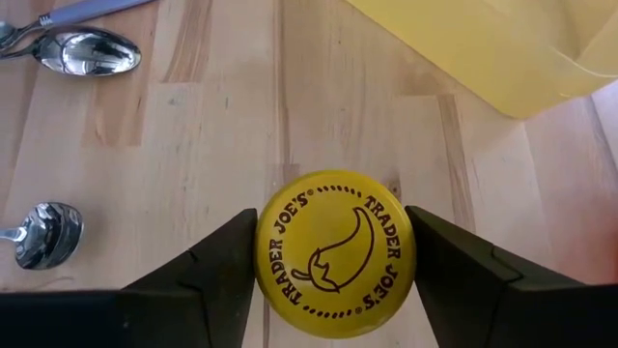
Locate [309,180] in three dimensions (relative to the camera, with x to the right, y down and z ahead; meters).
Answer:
(0.000, 0.002, 0.097)

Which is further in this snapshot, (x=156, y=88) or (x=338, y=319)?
(x=156, y=88)

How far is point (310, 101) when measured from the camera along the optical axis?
0.727ft

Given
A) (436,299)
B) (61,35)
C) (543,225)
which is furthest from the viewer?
(61,35)

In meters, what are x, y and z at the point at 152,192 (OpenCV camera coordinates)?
(-0.104, 0.014, 0.209)

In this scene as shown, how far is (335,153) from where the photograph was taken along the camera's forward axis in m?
0.211

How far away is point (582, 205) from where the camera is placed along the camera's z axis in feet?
0.643

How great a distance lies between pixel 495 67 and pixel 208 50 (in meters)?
0.195

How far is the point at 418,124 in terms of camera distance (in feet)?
0.702

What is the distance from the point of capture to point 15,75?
23.6cm

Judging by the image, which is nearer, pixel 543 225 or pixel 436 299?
pixel 436 299

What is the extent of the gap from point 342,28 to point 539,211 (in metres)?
0.182

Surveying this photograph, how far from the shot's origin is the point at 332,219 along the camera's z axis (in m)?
0.093

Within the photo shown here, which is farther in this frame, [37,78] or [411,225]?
[37,78]

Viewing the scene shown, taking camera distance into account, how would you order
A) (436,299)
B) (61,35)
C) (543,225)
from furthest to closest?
1. (61,35)
2. (543,225)
3. (436,299)

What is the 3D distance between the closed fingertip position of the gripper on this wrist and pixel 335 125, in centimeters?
11.9

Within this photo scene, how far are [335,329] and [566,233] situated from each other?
184 millimetres

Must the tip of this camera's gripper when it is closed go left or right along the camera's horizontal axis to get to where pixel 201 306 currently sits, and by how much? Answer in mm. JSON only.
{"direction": "left", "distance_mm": 30}

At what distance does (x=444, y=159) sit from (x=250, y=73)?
147mm

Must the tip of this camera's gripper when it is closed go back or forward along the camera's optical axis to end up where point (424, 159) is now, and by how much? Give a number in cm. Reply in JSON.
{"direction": "forward", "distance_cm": 9.9}

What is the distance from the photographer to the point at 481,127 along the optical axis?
0.212m

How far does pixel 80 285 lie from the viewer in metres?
0.196

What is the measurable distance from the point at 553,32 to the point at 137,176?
0.314 meters

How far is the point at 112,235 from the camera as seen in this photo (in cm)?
20.3

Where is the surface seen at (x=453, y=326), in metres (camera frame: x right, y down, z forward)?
(0.035, 0.037, 0.075)

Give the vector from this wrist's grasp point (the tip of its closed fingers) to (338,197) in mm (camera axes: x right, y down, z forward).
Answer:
(-1, -11, -15)

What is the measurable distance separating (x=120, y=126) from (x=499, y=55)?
0.248 meters
